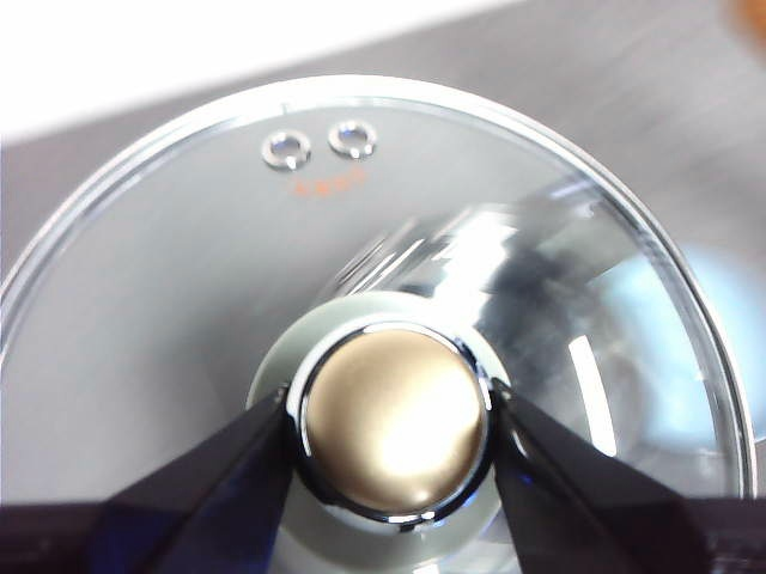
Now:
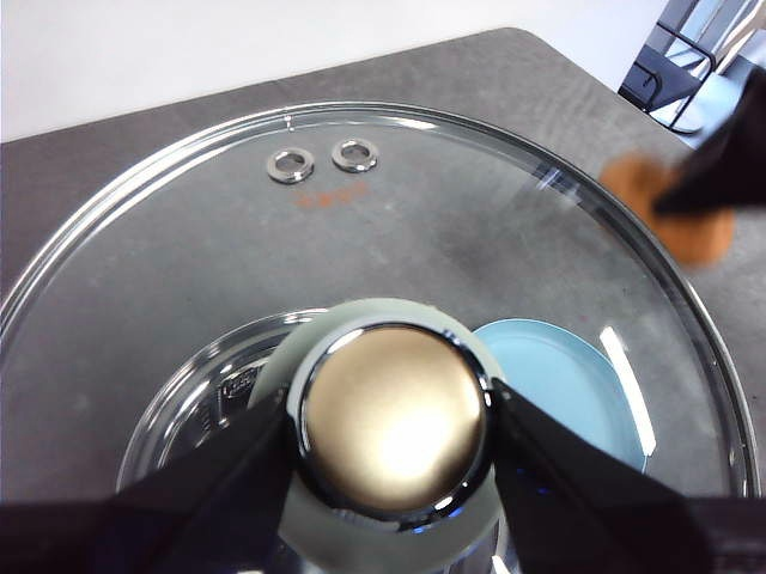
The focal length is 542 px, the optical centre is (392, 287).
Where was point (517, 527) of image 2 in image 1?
on the gripper
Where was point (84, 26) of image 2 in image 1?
out of view
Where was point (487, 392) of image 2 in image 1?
on the gripper
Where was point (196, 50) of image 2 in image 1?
out of view
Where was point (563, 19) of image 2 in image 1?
out of view
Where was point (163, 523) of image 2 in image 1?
on the gripper
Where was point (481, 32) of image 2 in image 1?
out of view
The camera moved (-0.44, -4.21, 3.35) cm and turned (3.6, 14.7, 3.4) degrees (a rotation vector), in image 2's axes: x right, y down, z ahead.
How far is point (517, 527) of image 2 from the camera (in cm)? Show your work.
Same point in image 1: it moves with the camera, so can't triangulate
Depth: about 10.4 cm
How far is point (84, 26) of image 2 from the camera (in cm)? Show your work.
Same point in image 1: out of view, so can't triangulate
Depth: about 58.5 cm
